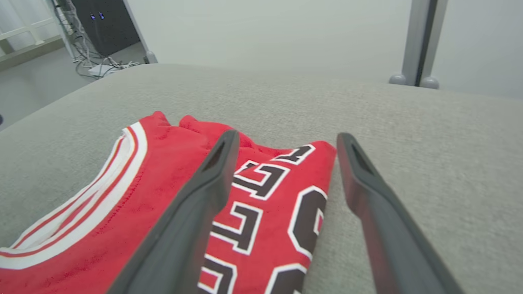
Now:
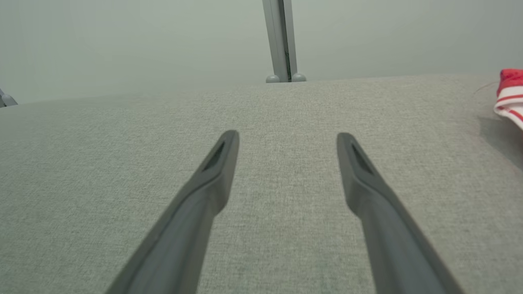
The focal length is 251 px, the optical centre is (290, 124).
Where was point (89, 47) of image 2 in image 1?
[226, 21]
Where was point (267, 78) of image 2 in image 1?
[391, 77]
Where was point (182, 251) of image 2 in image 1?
on the gripper
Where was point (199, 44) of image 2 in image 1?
[328, 31]
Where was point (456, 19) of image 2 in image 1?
out of view
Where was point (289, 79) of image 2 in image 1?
[417, 82]
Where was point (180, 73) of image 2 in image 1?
[301, 57]
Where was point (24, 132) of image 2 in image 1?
[181, 93]
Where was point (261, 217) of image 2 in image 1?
[462, 266]
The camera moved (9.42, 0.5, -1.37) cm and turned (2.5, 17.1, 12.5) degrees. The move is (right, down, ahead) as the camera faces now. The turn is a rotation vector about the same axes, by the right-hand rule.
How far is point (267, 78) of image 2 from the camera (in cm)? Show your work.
Same point in image 1: (391, 77)
Lens distortion: small
Corrected for the turn = (391, 77) rotated by (-2.5, -17.1, -12.5) degrees = (301, 79)
Disparity in x = 301 − 267 = 34 px
Pixels from centre = 301 − 290 = 11 px
Depth = (focal length × move right − pixels from centre × move ahead) ÷ disparity = (251 × 9.42 − 11 × (-1.37)) ÷ 34 = (2364.42 − (-15.07)) ÷ 34 = 2379.49 ÷ 34 = 70.0 cm
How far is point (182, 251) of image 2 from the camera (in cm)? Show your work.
Same point in image 1: it moves with the camera, so can't triangulate
Estimated depth ≈ 6.2 cm
